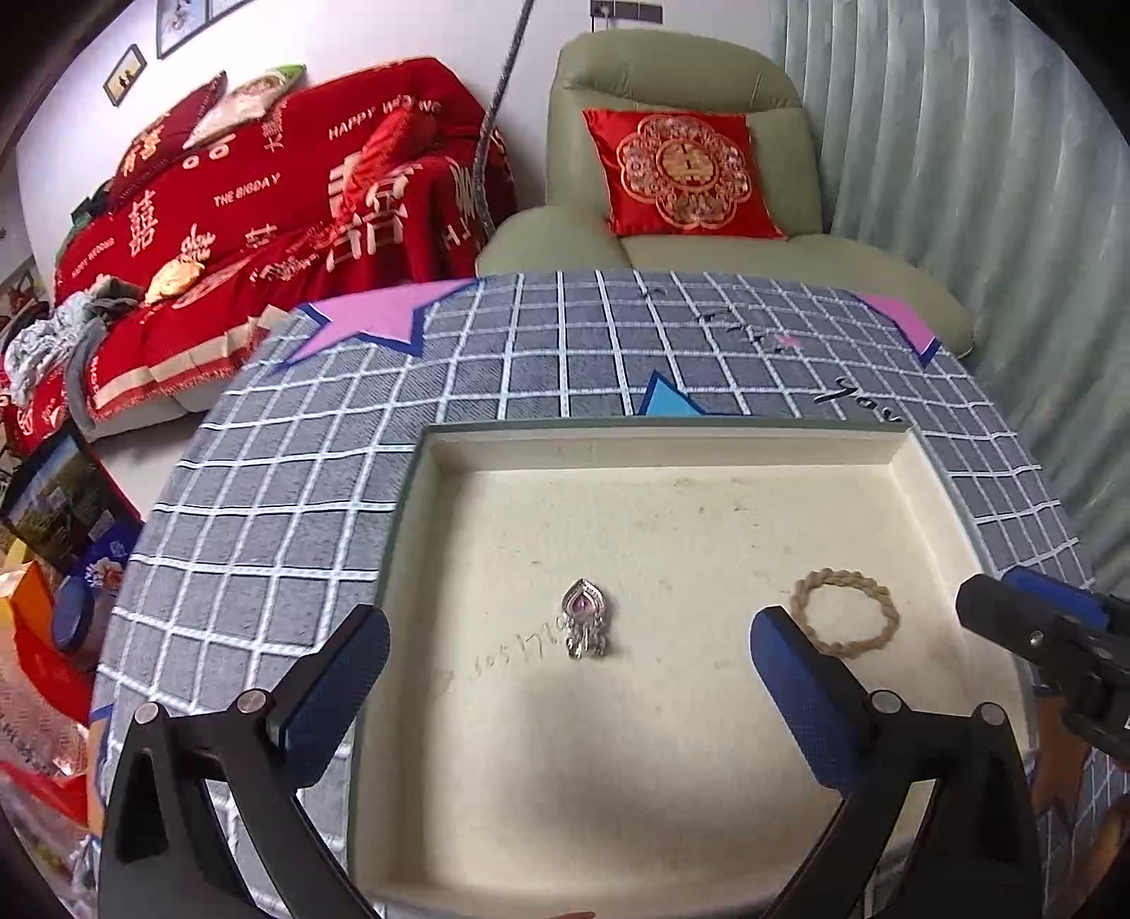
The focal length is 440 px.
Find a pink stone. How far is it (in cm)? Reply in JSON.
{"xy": [584, 625], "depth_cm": 16.8}
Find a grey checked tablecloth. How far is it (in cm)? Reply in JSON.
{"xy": [282, 495], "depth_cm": 22.7}
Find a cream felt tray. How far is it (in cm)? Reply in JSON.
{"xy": [664, 442], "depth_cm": 22.0}
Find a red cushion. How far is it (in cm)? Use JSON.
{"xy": [679, 177], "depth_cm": 75.7}
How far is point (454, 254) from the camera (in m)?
0.712
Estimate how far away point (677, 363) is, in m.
0.300
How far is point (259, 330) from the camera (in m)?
0.747
